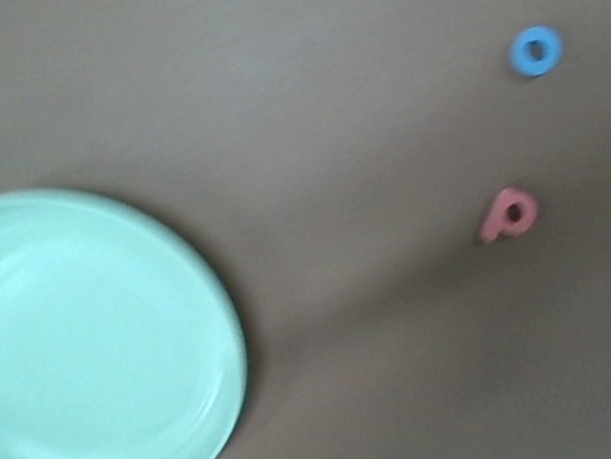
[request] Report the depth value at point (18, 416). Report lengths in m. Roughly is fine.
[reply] 0.40 m.
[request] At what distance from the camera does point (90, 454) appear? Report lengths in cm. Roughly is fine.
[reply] 40 cm.
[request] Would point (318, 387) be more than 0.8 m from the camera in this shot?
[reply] No.
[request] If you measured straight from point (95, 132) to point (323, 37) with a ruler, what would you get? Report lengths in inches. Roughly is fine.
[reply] 5 in.
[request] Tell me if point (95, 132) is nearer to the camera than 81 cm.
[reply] Yes.
